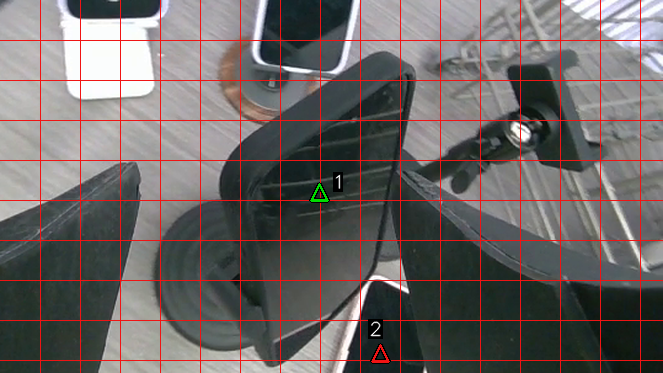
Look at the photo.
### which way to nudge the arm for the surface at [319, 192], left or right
For the surface at [319, 192], it's right.

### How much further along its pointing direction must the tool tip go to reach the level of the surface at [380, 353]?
About 23 mm, forward only.

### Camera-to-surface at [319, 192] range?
Roughly 150 mm.

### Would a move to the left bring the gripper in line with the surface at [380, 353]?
No

